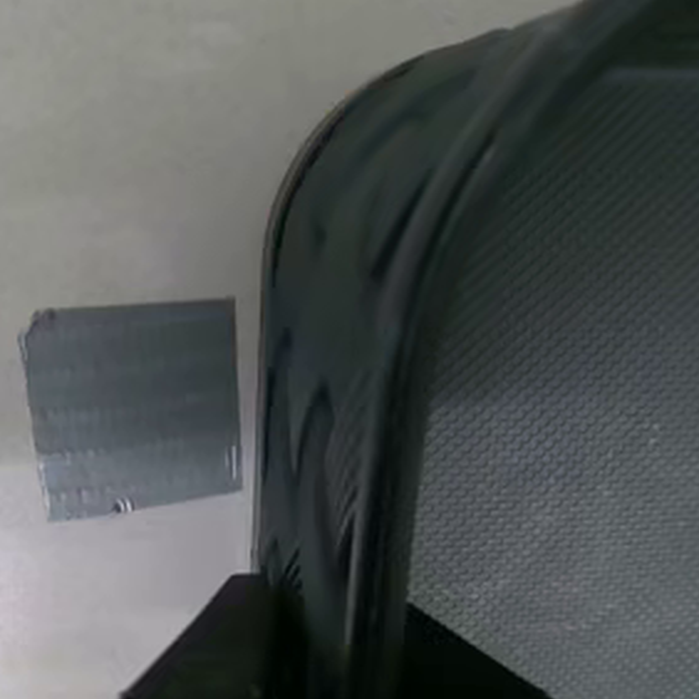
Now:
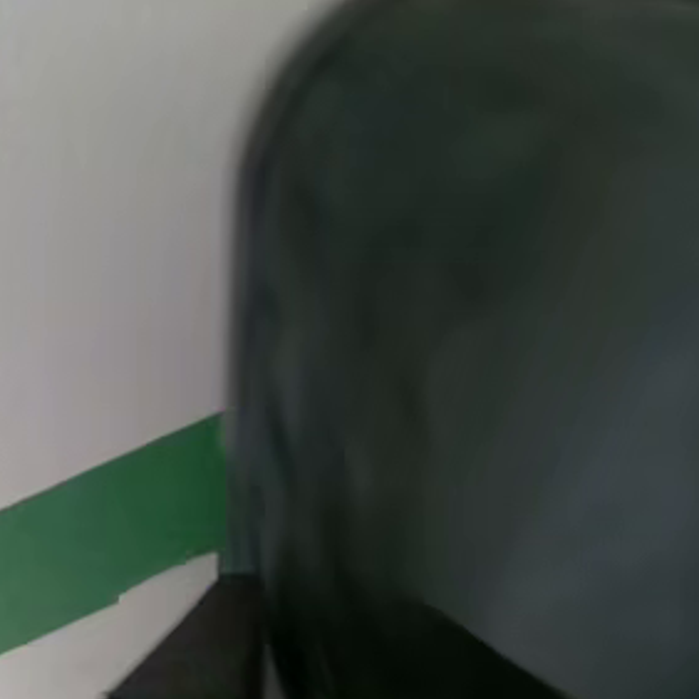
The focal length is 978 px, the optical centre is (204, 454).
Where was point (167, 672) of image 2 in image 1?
on the gripper
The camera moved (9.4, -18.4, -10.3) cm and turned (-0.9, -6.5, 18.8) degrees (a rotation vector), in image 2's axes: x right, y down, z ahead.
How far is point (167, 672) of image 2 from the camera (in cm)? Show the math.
In image 1: it moves with the camera, so can't triangulate
Depth ≈ 7.8 cm
